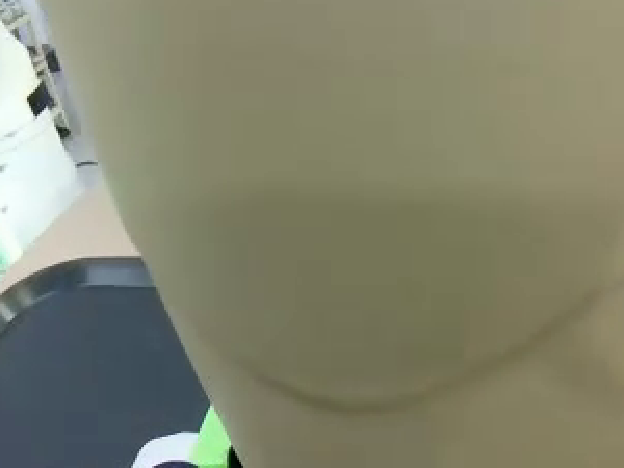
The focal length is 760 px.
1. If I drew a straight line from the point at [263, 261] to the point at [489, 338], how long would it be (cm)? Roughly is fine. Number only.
2
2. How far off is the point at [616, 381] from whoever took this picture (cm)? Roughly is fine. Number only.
8
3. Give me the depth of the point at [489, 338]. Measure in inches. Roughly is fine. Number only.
3
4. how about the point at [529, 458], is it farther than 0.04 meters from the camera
yes
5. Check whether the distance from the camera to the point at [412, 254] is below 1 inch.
no
